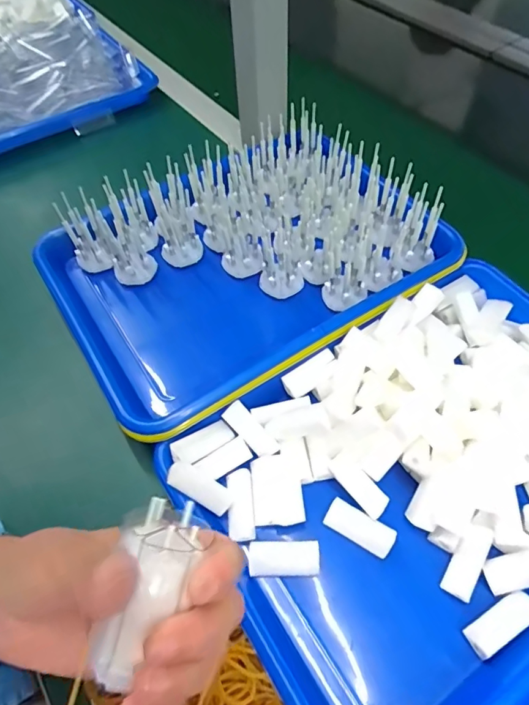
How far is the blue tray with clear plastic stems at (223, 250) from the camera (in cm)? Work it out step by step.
Edge pixels: (93, 374), (442, 187)
Physical span ≈ 35.6 cm
Apparent span = √((442 - 93)² + (374 - 187)²) = 396 px
Focal length ≈ 470 px
Depth = focal length × physical span / apparent span = 470 × 35.6 / 396 = 42.3 cm
